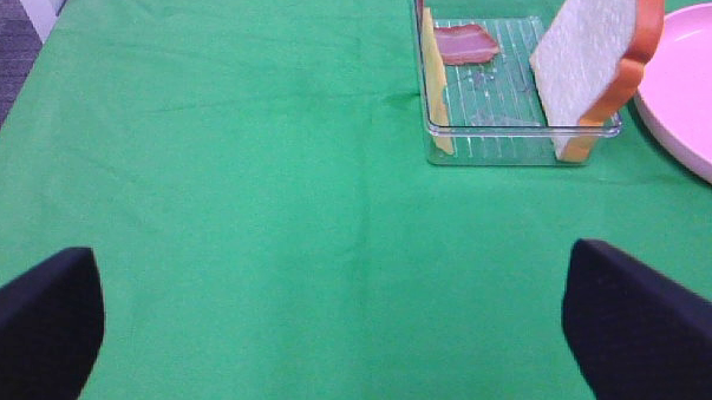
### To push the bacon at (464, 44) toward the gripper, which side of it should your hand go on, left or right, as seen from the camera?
Right

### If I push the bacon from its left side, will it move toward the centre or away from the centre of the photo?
Away from the centre

